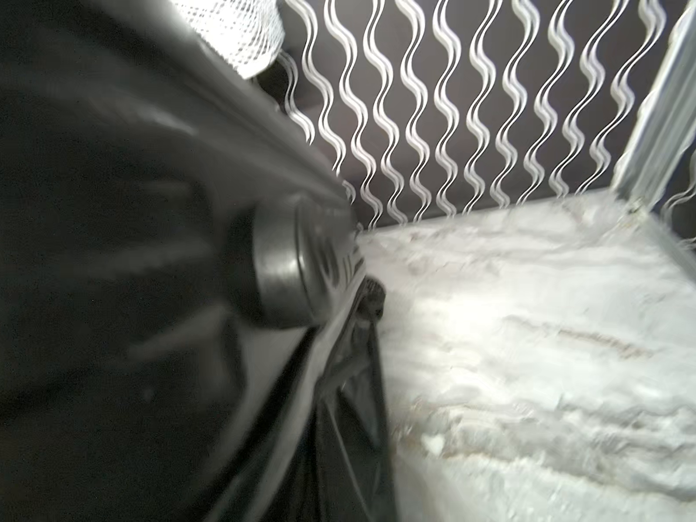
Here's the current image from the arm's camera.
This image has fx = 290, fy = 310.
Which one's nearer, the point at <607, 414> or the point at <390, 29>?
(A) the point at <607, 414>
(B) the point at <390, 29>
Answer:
A
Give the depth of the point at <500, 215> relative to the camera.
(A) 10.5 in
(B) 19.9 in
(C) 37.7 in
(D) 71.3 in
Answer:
B
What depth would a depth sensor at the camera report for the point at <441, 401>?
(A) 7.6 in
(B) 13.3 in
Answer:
B
